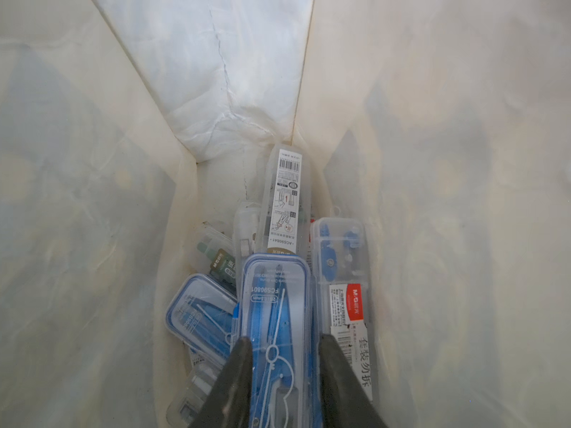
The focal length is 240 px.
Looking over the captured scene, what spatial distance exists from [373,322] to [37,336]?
192 millimetres

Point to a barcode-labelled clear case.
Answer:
(283, 199)

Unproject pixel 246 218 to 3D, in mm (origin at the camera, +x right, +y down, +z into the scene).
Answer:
(-38, 4, 232)

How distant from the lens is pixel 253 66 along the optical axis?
0.185 metres

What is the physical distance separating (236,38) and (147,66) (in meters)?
0.066

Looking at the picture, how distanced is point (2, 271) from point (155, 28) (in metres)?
0.145

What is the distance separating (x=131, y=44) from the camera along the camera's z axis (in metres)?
0.151

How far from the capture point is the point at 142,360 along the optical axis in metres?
0.180

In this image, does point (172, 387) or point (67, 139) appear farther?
point (172, 387)

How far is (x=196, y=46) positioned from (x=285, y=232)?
5.70 inches

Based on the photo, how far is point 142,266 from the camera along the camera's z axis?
18.4 centimetres

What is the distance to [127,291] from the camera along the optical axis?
169 millimetres

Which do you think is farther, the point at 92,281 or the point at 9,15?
the point at 92,281

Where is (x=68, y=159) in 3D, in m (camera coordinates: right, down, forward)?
(-0.104, -0.024, 0.114)

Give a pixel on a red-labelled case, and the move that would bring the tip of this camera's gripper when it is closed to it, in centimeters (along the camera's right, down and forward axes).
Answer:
(343, 266), offset (4.6, -1.2, 9.4)

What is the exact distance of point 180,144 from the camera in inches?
9.40

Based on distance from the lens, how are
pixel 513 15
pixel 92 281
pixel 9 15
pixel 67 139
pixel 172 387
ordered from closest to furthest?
1. pixel 513 15
2. pixel 9 15
3. pixel 67 139
4. pixel 92 281
5. pixel 172 387

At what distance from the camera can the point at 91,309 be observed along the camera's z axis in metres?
0.139

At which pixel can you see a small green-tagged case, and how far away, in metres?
(215, 255), 0.235 metres

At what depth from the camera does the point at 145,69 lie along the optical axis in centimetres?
17.0
